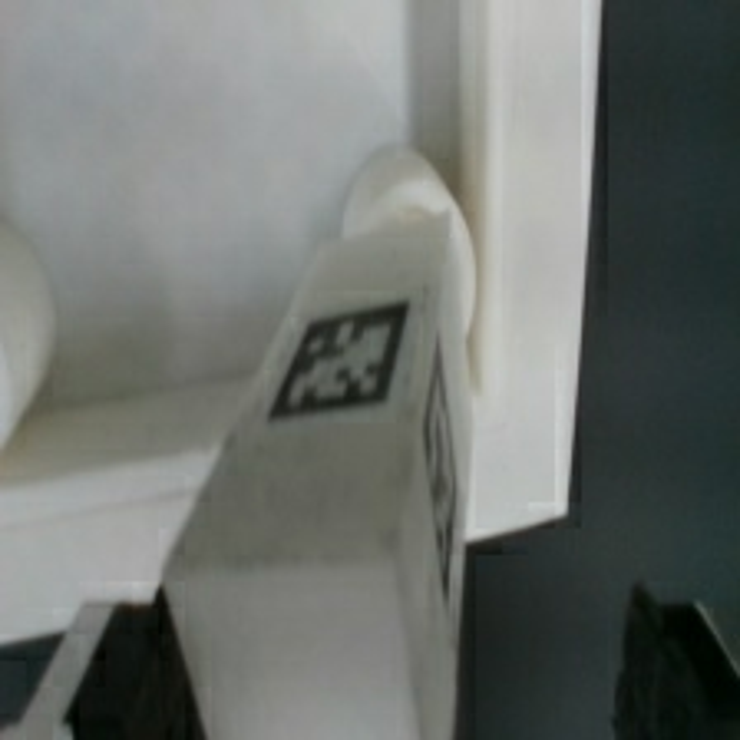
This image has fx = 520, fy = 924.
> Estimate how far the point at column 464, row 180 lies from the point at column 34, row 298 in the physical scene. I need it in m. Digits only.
0.12
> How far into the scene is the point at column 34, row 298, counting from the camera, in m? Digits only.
0.15
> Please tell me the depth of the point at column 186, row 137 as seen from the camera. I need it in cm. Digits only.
14
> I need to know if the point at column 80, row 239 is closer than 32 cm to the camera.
yes
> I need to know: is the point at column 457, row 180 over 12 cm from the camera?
yes
